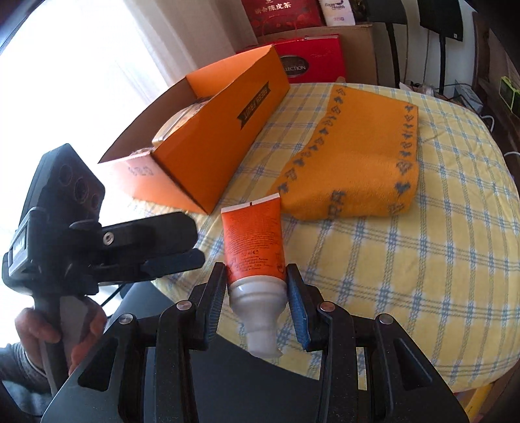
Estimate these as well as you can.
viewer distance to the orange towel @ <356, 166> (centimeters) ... 13.5
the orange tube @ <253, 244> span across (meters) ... 0.039
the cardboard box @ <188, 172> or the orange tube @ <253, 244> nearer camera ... orange tube
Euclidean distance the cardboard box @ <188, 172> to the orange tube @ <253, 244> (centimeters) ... 10.2
